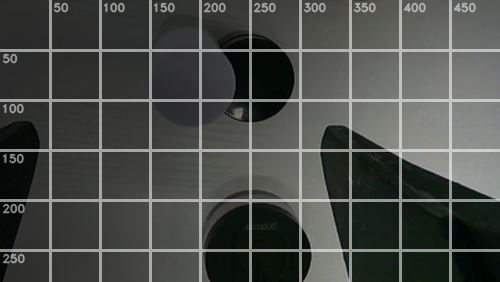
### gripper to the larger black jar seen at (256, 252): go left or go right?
right

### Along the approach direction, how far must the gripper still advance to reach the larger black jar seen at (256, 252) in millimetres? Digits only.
18

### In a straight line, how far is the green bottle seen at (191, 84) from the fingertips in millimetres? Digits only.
22

